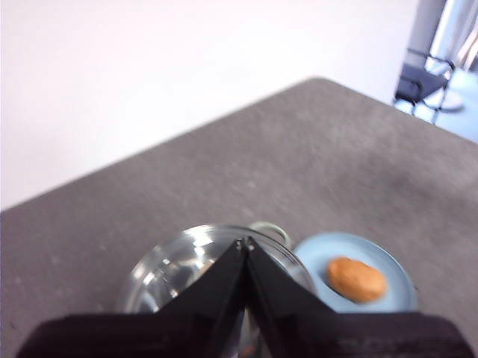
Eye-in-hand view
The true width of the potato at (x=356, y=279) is 2.4 in.
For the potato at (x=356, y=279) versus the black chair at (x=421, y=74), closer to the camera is the potato.
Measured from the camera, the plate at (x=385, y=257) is 23.7 in away.
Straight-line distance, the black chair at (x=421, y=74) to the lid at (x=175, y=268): 80.9 in.
